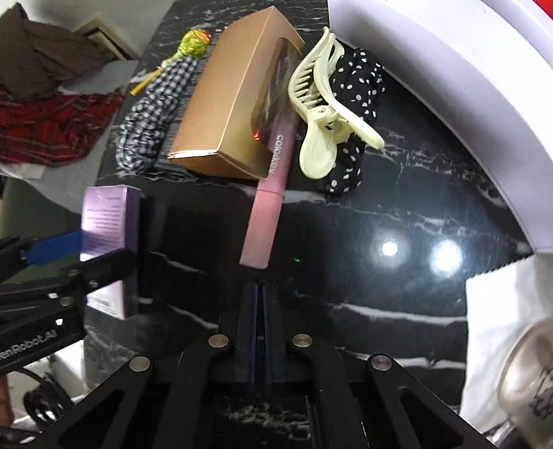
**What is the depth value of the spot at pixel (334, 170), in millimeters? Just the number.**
119

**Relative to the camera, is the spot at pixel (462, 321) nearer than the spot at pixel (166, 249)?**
Yes.

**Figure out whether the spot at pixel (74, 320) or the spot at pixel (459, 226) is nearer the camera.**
spot at pixel (74, 320)

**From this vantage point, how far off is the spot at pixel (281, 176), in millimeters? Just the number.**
137

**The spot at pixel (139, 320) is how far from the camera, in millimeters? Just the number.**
154

